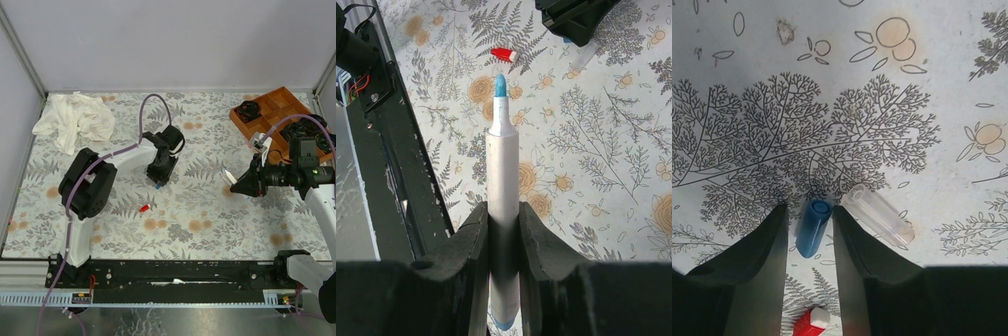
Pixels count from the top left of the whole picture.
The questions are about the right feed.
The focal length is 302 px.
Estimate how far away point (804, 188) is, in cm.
14.3
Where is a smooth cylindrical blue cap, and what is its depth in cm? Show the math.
Pixel: (813, 230)
Edge pixels: (798, 223), (824, 232)
Span in pixels = sqrt((824 - 798)**2 + (232 - 223)**2) = 28 px
Physical span ~ 1.4 cm
Depth = focal length * physical span / span in pixels = 302 * 1.4 / 28 = 15.1 cm
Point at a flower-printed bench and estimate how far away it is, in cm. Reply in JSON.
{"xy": [727, 69], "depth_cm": 11.1}
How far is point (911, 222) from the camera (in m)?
0.15
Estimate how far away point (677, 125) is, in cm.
12.4
